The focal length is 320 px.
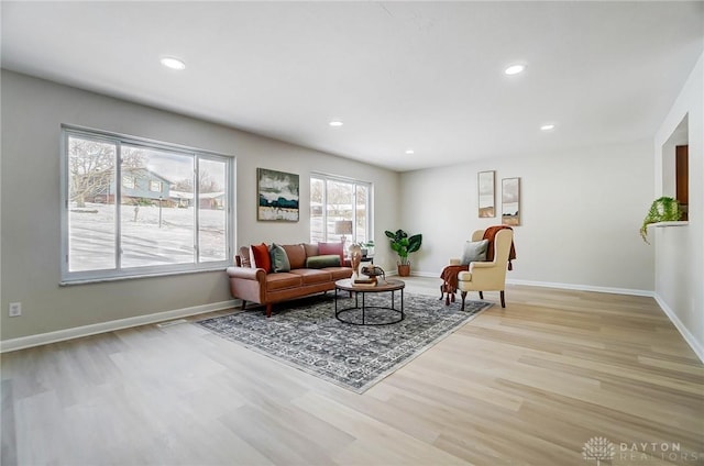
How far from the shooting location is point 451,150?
19.2 feet

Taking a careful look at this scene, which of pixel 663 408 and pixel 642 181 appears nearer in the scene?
pixel 663 408

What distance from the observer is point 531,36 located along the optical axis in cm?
240

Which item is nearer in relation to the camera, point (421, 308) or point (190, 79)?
point (190, 79)

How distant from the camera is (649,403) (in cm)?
193

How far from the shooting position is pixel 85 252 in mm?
3375

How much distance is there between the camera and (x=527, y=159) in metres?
6.18

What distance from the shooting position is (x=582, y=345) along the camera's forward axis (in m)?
2.92

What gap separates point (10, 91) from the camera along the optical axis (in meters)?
2.90

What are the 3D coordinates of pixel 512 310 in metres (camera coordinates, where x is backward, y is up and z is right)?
(-4.23, -1.03, 2.13)

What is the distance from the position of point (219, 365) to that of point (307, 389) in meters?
0.86

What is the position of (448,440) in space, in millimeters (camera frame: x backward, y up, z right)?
(-1611, -1053, 489)

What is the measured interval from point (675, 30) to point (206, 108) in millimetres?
4406

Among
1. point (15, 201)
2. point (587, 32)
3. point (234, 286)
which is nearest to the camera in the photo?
point (587, 32)

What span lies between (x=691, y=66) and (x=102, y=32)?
4901mm

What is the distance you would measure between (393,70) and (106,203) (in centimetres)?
337

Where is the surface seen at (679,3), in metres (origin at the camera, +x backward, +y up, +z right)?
(-2.06, 1.49, 2.12)

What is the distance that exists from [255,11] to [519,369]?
320 centimetres

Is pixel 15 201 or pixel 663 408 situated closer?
pixel 663 408

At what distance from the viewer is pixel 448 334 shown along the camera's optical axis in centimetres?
324

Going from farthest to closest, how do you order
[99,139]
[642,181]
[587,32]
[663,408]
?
[642,181] > [99,139] > [587,32] > [663,408]

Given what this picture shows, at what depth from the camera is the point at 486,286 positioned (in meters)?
4.31

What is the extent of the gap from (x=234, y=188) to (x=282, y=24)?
2.76m
